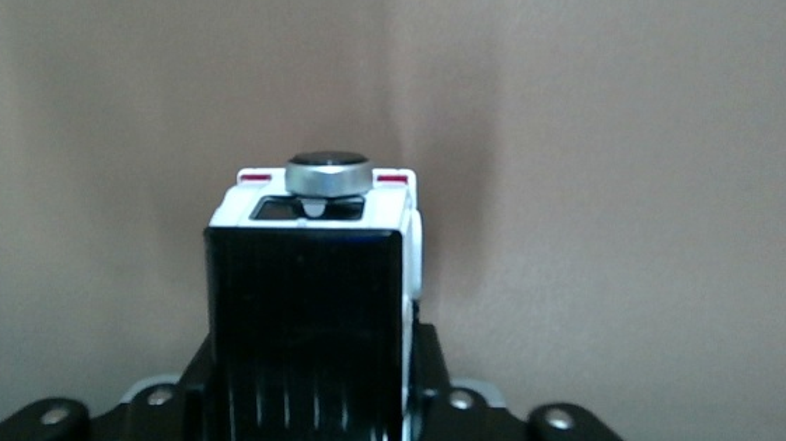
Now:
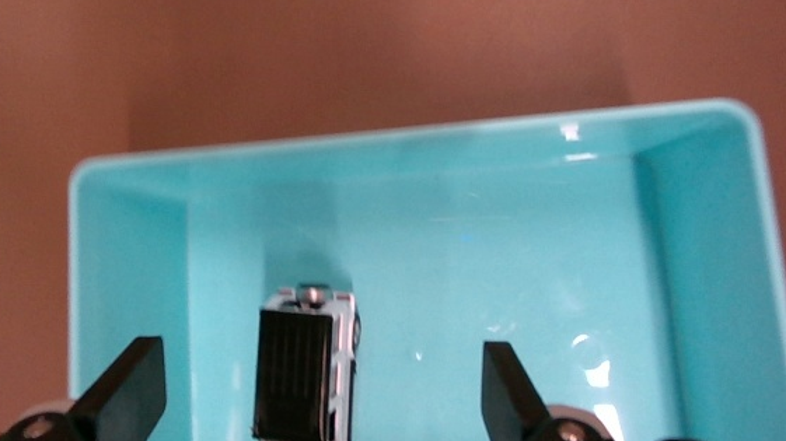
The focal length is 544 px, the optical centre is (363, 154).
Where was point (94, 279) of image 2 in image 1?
out of view
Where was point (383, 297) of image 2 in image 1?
out of view
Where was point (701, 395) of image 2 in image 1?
out of view
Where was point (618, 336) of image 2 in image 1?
out of view
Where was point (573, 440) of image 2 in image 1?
on the gripper
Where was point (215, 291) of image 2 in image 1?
out of view
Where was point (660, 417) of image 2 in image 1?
out of view
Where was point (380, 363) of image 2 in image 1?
out of view
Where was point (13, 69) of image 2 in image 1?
out of view
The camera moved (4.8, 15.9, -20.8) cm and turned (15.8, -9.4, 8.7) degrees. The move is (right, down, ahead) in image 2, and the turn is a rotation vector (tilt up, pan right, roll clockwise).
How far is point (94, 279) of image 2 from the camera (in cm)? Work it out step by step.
In image 1: out of view, so can't triangulate
Depth ≈ 26.6 cm
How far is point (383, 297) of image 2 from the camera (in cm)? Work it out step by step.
In image 1: out of view, so can't triangulate
Depth ≈ 32.6 cm
